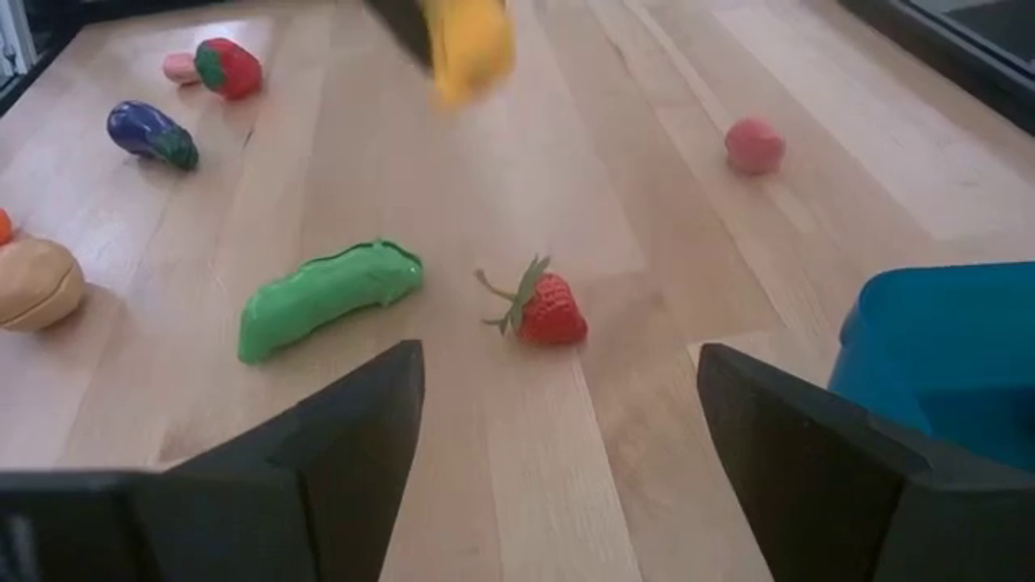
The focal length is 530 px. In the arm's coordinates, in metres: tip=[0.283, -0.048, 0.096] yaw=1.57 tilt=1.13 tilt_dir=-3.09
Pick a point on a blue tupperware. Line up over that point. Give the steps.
Blue tupperware: pixel (935, 361)
Where the gripper would land: (576, 544)
Error right in the image ~ 0.142 m
Error up in the image ~ 0.055 m
Image right, in the arm's axes = (cos(yaw), sin(yaw)) = (cos(1.57), sin(1.57)) = (0.001, 1.000)
Image up, in the arm's axes = (-sin(yaw), cos(yaw)) = (-1.000, 0.001)
Move = error right * image right + error up * image up = 0.142 * (0.001, 1.000) + 0.055 * (-1.000, 0.001) = (-0.055, 0.142) m
Target = tip + move = (0.283, -0.048) + (-0.055, 0.142) = (0.228, 0.094) m
Length of the move = sqrt((-0.055)**2 + 0.142**2) = 0.152 m
Lined up before moving (within 0.02 m)? 0.152 >= 0.02, so no
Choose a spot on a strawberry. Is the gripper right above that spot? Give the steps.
Strawberry: pixel (544, 320)
Where the gripper would land: (576, 544)
Error right in the image ~ -0.008 m
Error up in the image ~ 0.088 m
Image right, in the arm's axes = (cos(yaw), sin(yaw)) = (cos(1.57), sin(1.57)) = (0.001, 1.000)
Image up, in the arm's axes = (-sin(yaw), cos(yaw)) = (-1.000, 0.001)
Move = error right * image right + error up * image up = -0.008 * (0.001, 1.000) + 0.088 * (-1.000, 0.001) = (-0.088, -0.008) m
Target = tip + move = (0.283, -0.048) + (-0.088, -0.008) = (0.195, -0.056) m
Length of the move = sqrt((-0.088)**2 + (-0.008)**2) = 0.088 m
Lined up (within 0.02 m)? 0.088 >= 0.02, so no
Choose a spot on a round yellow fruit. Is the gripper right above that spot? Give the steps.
Round yellow fruit: pixel (41, 274)
Where the gripper would land: (576, 544)
Error right in the image ~ -0.263 m
Error up in the image ~ 0.125 m
Image right, in the arm's axes = (cos(yaw), sin(yaw)) = (cos(1.57), sin(1.57)) = (0.001, 1.000)
Image up, in the arm's axes = (-sin(yaw), cos(yaw)) = (-1.000, 0.001)
Move = error right * image right + error up * image up = -0.263 * (0.001, 1.000) + 0.125 * (-1.000, 0.001) = (-0.125, -0.263) m
Target = tip + move = (0.283, -0.048) + (-0.125, -0.263) = (0.158, -0.311) m
Length of the move = sqrt((-0.125)**2 + (-0.263)**2) = 0.291 m
Lined up (within 0.02 m)? 0.291 >= 0.02, so no
